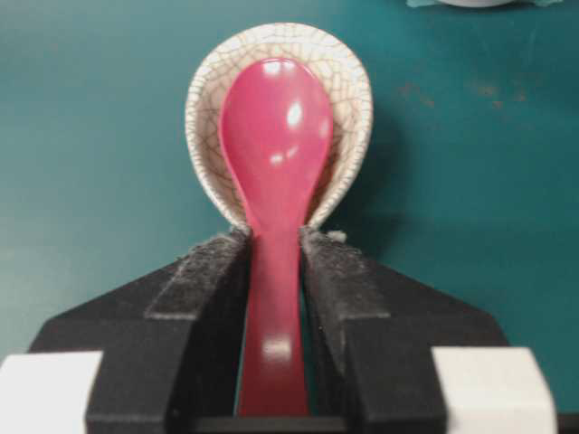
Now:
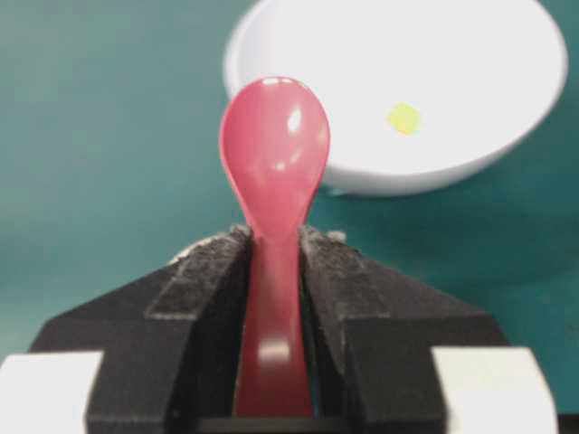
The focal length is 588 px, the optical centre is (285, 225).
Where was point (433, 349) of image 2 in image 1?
on the gripper
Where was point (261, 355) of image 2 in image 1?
moved
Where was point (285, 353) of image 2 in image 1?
moved
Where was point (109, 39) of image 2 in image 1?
out of view
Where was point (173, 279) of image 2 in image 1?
on the gripper
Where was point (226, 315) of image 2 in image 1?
on the gripper
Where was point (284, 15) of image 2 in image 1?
out of view
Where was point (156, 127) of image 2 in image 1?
out of view
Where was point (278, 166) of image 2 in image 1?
moved
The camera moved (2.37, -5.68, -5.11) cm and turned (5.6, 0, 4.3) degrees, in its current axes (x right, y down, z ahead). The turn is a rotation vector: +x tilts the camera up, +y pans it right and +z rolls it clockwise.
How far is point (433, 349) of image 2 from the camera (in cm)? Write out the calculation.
Match in image 1: it moves with the camera, so can't triangulate
Depth by eye ≈ 7.9 cm
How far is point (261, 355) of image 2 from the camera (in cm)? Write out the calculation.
Match in image 1: it moved, so can't triangulate
Depth by eye ≈ 12.8 cm
